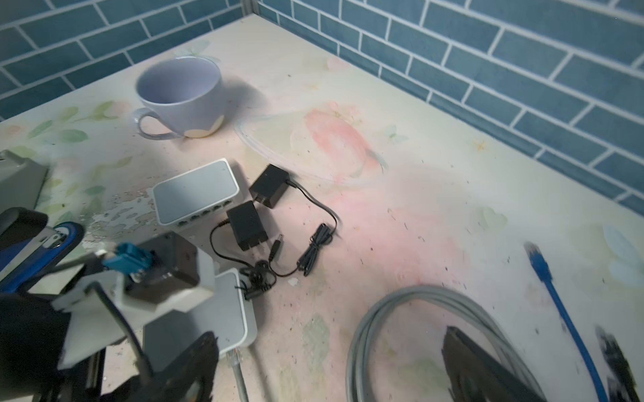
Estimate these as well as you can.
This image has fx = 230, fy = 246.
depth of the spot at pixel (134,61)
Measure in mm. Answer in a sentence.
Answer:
The camera sees the spot at pixel (134,61) at a depth of 566 mm.
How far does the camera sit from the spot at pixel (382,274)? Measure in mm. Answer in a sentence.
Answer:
The spot at pixel (382,274) appears at a camera distance of 279 mm.
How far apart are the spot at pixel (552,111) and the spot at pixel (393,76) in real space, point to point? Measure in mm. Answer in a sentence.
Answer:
The straight-line distance between the spot at pixel (552,111) and the spot at pixel (393,76) is 284 mm.
